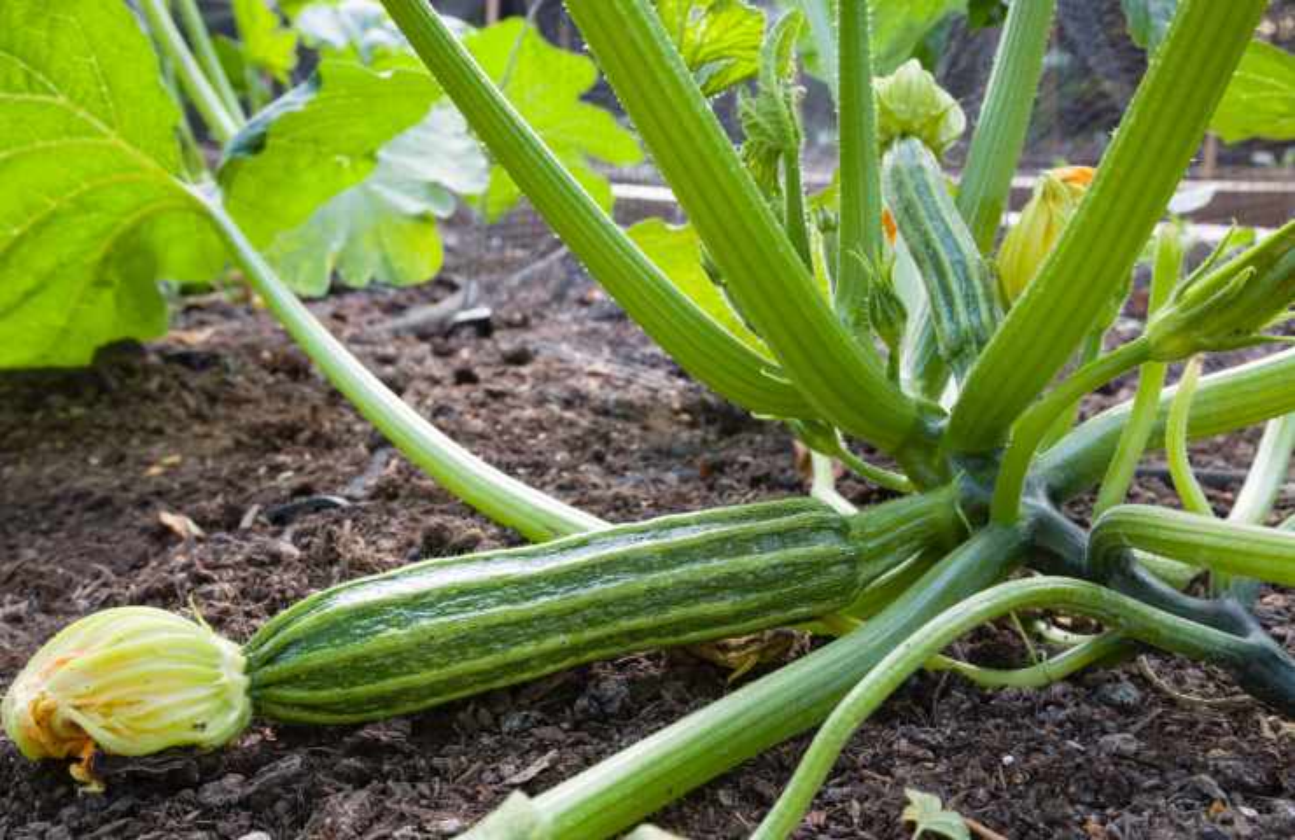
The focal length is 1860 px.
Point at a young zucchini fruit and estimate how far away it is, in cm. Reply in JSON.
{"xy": [942, 252], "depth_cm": 70.2}
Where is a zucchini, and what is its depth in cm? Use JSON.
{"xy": [548, 609], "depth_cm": 63.1}
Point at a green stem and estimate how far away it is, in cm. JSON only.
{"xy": [398, 413], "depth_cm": 77.2}
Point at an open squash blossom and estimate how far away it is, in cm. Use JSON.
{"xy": [1040, 226], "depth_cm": 69.7}
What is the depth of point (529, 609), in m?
0.631
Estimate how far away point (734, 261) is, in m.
0.615
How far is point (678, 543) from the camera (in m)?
0.647
